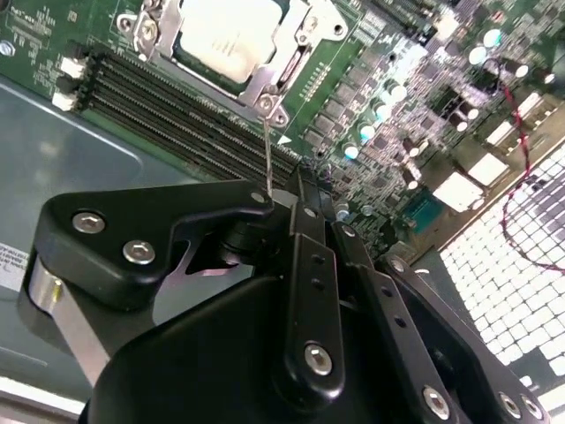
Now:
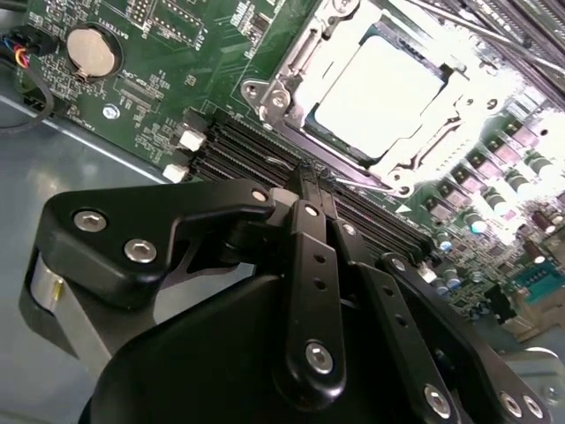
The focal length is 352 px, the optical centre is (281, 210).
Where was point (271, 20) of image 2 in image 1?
out of view
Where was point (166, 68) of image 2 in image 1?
[49, 4]
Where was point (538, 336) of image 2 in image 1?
[419, 260]
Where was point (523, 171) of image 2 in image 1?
[383, 98]
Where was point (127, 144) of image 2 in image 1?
[27, 81]
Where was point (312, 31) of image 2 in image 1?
out of view
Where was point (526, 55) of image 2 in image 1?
out of view
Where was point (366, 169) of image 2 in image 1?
[238, 97]
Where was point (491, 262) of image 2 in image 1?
[378, 195]
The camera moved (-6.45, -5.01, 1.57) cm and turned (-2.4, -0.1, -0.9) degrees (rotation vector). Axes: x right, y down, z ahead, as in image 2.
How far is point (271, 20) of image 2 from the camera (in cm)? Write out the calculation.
Same point in image 1: out of view, so can't triangulate
Estimated depth ≈ 14.3 cm
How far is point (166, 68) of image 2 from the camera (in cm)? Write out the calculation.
Same point in image 1: (49, 4)
Lens distortion: small
With the camera's turn undone = (49, 4) rotated by (2.4, 0.1, 0.9) degrees = (47, -20)
Shift in x = 47 - 166 = -119 px
Pixels from centre = 47 - 281 = -234 px
Depth = (focal length * move right - pixels from centre * move ahead) / shift = (352 * (-6.45) - (-234) * 1.57) / (-119) = (-2270.4 - (-367.38)) / (-119) = -1903.02 / (-119) = 16.0 cm
